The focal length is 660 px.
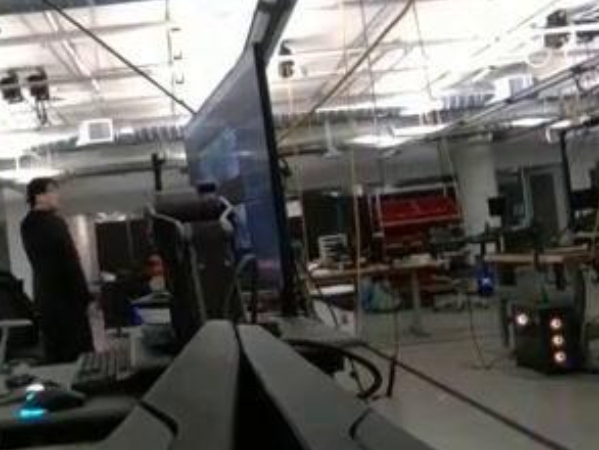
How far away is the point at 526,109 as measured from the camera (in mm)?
5808

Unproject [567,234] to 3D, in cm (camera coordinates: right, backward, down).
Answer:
(197.3, -546.8, 7.4)

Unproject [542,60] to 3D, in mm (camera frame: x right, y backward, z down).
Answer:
(1875, -5719, -1298)

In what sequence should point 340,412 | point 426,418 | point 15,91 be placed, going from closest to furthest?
point 340,412 < point 426,418 < point 15,91

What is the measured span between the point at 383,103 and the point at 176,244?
198.11 inches

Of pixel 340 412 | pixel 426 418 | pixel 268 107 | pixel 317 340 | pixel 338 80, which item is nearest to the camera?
pixel 340 412

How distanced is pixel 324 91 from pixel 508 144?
160.1cm

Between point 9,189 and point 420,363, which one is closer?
point 9,189

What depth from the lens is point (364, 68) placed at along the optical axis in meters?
5.428

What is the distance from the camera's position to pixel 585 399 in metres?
4.228

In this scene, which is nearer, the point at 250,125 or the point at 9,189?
the point at 250,125

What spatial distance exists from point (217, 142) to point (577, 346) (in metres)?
4.162

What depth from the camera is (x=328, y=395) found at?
8.0 centimetres

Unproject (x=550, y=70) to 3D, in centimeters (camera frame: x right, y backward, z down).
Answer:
(195.3, -577.0, -122.6)

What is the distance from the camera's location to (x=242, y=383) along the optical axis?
8.5cm

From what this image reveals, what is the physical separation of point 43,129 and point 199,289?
4.799 m

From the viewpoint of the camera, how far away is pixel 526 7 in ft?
17.613

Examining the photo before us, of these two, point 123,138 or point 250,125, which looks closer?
point 250,125

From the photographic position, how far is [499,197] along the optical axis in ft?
18.908

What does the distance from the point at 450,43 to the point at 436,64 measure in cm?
17.8

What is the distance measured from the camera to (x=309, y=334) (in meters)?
1.369

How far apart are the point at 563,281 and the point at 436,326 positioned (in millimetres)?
1006

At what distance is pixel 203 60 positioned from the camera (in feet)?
16.429
